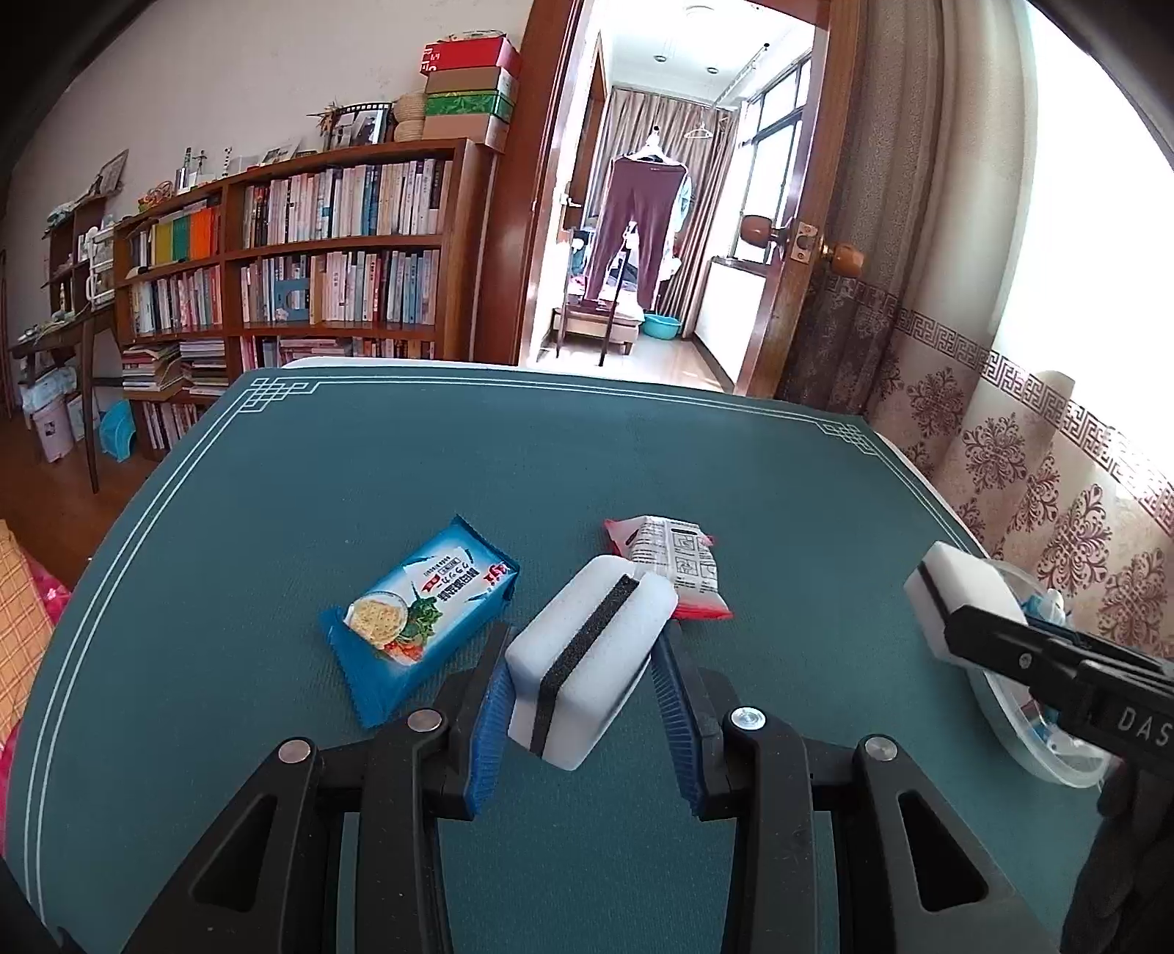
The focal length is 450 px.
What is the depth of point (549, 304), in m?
2.801
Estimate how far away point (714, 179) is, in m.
3.302
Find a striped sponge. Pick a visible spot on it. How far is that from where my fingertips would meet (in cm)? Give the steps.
Where the fingertips would meet: at (589, 634), depth ≈ 13.1 cm
Striped sponge: at (588, 661), depth ≈ 9.9 cm
Ahead = object depth - fingertip depth = 9.9 - 13.1 = -3.2 cm
Right of the fingertips ≈ 0.0 cm
Down from the fingertips ≈ -0.2 cm
Total distance = √(ahead² + right² + down²) = √((-3.2)² + 0.0² + (-0.2)²) = 3.2 cm
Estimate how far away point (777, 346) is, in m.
0.552
